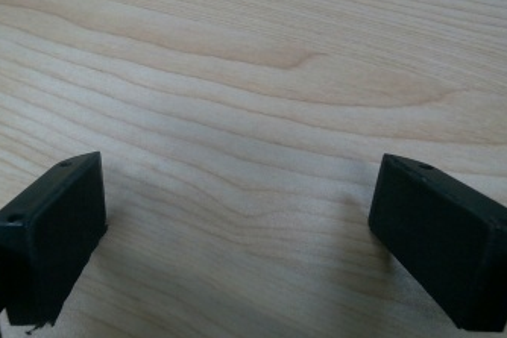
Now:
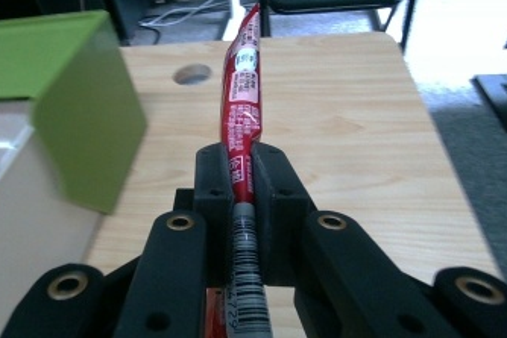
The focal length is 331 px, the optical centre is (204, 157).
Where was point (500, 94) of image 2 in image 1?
out of view
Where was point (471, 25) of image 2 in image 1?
out of view
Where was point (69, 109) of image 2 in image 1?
out of view
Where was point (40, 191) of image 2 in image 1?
out of view
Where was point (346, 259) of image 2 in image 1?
on the gripper
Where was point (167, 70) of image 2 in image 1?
out of view
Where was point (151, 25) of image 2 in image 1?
out of view
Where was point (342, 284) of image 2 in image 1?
on the gripper
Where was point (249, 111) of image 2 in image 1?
out of view
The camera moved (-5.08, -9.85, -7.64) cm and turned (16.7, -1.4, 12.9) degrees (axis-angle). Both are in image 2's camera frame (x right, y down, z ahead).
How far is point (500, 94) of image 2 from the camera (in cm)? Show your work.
In image 1: out of view, so can't triangulate
Depth ≈ 113.5 cm
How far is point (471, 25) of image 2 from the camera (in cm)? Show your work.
In image 1: out of view, so can't triangulate
Depth ≈ 149.9 cm
